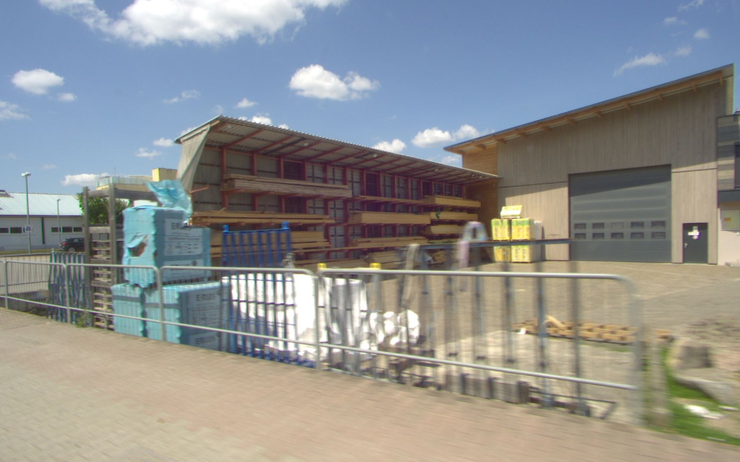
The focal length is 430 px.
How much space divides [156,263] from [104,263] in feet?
3.07

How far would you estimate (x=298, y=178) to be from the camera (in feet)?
64.8

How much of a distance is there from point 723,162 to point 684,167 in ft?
5.50

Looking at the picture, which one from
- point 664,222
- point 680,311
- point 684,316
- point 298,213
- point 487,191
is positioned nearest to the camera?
point 684,316

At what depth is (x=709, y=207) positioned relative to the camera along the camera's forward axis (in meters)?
23.4

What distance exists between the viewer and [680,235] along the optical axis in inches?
956

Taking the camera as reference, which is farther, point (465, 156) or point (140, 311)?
point (465, 156)

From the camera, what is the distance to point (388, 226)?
81.9 ft

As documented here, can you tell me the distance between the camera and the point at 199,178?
15945 mm

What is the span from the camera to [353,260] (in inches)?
841

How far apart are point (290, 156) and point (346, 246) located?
17.8ft

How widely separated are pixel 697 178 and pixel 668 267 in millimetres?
5066

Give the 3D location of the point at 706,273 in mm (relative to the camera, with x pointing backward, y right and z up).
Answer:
(-19823, 15478, -1871)

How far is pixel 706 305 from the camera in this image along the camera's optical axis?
10.9m

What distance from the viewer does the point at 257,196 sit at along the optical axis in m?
17.6

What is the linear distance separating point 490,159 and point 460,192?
3.17 m

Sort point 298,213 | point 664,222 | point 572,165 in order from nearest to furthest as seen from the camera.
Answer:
point 298,213 < point 664,222 < point 572,165

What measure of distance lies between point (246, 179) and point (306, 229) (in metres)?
4.54

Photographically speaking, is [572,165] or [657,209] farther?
[572,165]

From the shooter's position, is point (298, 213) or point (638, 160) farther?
point (638, 160)

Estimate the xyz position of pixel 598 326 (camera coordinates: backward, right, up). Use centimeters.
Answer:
(-787, 421, -170)

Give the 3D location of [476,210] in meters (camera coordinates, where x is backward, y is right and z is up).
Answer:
(-32.14, 8.00, 1.46)

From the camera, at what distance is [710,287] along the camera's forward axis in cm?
1500
